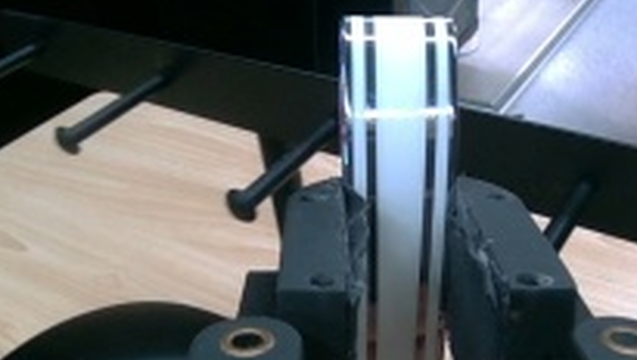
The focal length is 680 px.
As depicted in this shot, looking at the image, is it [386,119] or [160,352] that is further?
[160,352]

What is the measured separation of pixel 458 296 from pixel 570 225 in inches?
2.28

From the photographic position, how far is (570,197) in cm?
14.4

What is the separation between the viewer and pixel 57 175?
523mm

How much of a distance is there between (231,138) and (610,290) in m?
0.30

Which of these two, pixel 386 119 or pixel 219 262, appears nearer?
pixel 386 119

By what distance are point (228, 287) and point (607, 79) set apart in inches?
69.52

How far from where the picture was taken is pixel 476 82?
1.95 meters

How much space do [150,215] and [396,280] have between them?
1.282 ft

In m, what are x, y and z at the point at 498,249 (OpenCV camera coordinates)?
(0.022, 0.009, 0.082)

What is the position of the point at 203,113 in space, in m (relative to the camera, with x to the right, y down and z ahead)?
(-0.036, -0.021, 0.217)

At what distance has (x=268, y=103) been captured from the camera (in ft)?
0.64

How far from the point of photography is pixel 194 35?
1558 millimetres

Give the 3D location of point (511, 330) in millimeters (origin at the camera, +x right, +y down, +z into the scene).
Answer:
(22, 17, 74)

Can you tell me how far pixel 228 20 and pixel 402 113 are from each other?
1.47m

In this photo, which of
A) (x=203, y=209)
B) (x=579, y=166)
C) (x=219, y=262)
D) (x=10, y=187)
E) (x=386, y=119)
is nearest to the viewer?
(x=386, y=119)

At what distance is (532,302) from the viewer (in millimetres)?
73

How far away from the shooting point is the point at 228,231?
1.465ft

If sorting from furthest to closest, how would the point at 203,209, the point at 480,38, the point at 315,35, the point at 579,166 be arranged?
1. the point at 480,38
2. the point at 315,35
3. the point at 203,209
4. the point at 579,166

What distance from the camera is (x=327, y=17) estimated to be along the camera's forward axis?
4.900ft

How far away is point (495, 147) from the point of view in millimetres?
154

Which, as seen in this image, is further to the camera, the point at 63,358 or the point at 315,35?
the point at 315,35
